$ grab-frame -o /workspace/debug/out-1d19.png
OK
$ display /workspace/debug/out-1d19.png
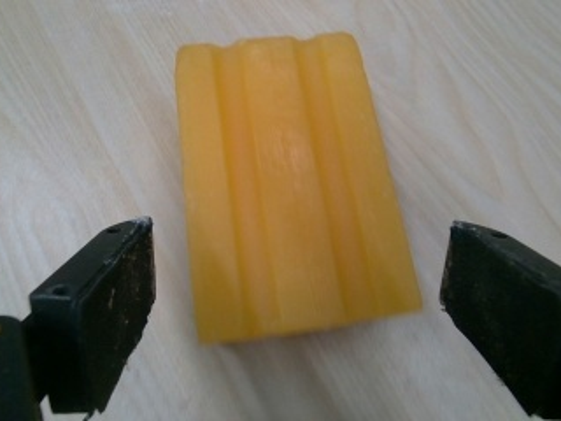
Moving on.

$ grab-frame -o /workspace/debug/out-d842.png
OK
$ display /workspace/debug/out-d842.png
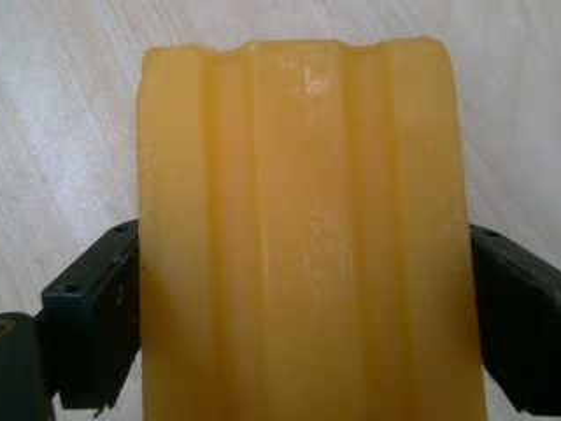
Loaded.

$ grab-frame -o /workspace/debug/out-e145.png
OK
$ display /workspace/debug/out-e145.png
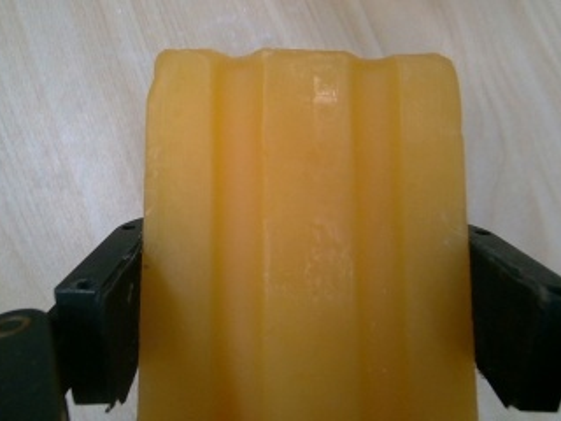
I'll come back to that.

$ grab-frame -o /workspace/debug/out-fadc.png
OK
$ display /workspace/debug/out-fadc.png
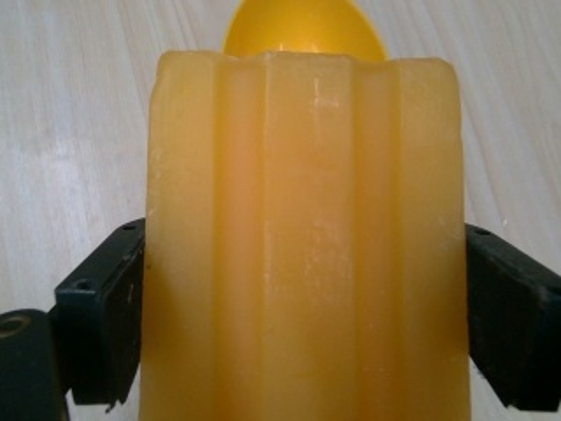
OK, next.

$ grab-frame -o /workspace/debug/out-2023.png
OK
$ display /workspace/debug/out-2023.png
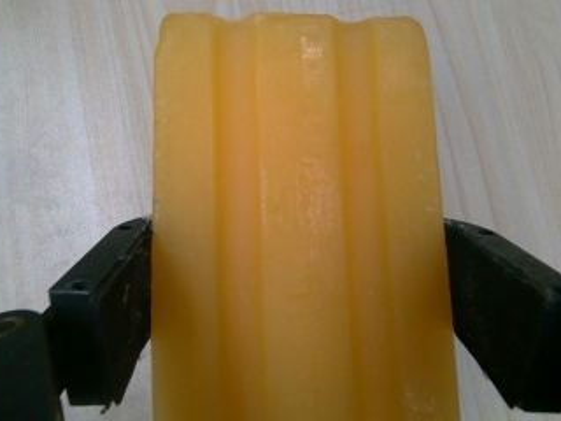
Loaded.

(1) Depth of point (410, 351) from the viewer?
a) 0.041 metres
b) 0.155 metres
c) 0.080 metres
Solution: c) 0.080 metres
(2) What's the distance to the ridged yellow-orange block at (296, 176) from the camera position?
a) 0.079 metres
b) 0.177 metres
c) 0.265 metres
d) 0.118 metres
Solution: a) 0.079 metres
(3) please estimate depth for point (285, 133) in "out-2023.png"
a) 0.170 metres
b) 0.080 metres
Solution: b) 0.080 metres
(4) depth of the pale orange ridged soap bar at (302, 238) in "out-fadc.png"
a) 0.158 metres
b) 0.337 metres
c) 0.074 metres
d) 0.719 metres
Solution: c) 0.074 metres
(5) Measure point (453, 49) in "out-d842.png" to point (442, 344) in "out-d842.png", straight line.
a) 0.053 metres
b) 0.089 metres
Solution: b) 0.089 metres
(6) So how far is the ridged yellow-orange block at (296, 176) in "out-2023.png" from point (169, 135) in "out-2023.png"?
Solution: 0.030 metres
